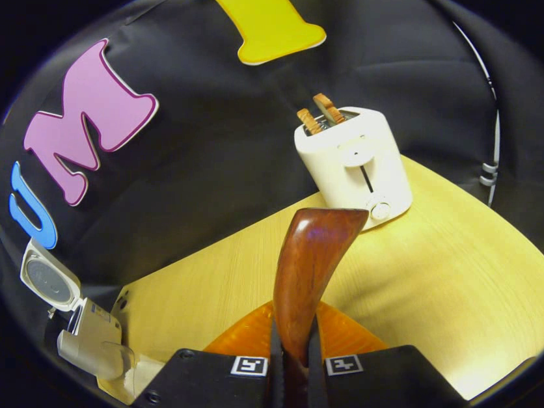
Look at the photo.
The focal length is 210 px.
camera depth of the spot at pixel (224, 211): 49.4cm
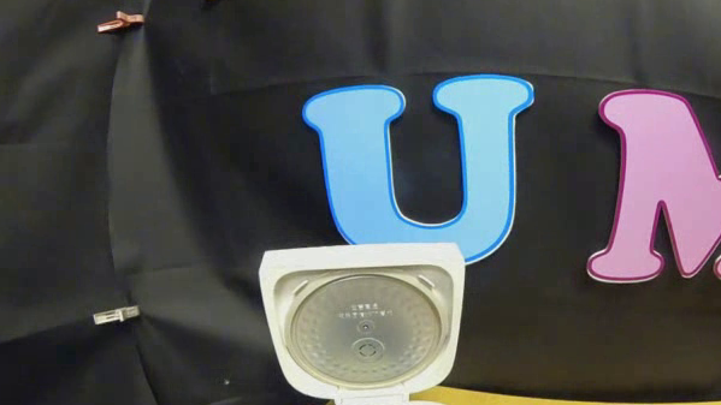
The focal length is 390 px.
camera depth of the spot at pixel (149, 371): 69.9cm
